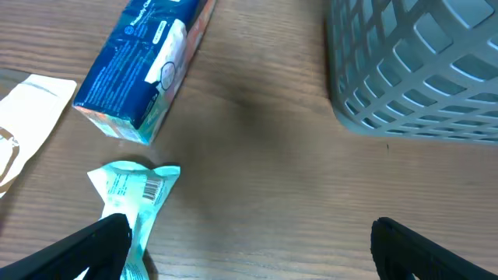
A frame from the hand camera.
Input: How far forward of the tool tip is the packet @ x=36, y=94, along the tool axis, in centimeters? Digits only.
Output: 17.8
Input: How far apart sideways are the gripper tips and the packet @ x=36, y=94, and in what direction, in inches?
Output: 8.6 left
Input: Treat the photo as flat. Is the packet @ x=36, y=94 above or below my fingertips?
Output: above
